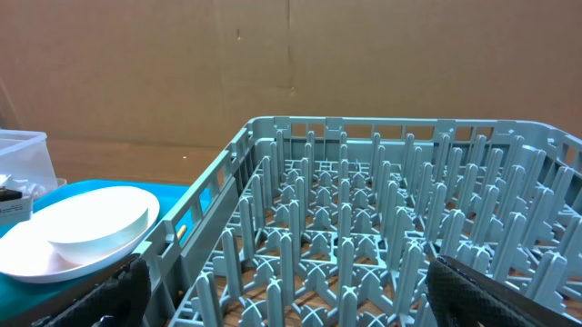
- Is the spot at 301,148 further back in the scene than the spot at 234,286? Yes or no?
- Yes
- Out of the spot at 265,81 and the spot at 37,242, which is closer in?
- The spot at 37,242
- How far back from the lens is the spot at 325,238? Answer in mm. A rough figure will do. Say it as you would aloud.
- Three hundred thirty-five millimetres
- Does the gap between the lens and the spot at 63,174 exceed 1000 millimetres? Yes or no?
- No
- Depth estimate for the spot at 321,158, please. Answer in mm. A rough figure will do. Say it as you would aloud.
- Five hundred forty-four millimetres
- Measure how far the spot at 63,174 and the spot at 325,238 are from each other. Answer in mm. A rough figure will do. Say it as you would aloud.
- Five hundred fifty-one millimetres
